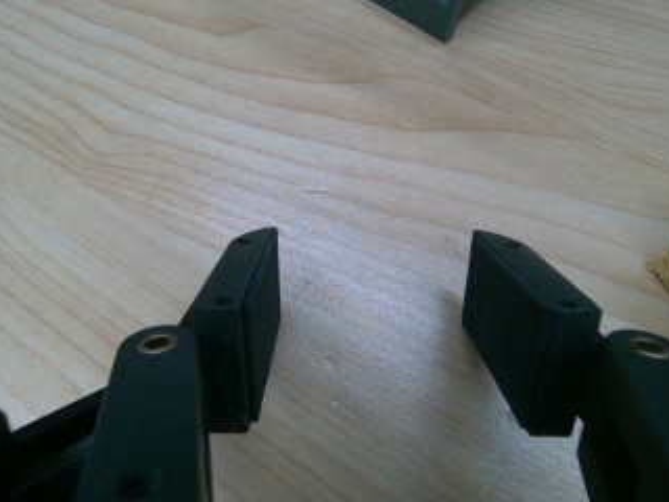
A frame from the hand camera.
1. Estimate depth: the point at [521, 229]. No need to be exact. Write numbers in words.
Twelve centimetres
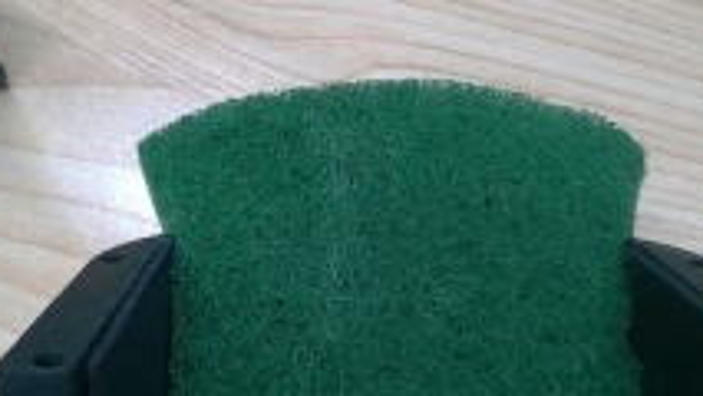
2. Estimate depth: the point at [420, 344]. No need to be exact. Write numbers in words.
Eight centimetres
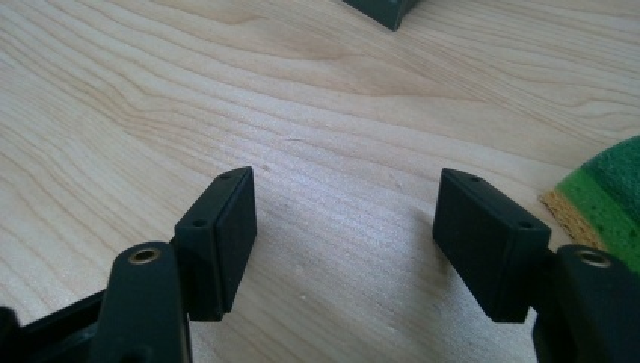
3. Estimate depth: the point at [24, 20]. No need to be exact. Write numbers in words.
Sixteen centimetres
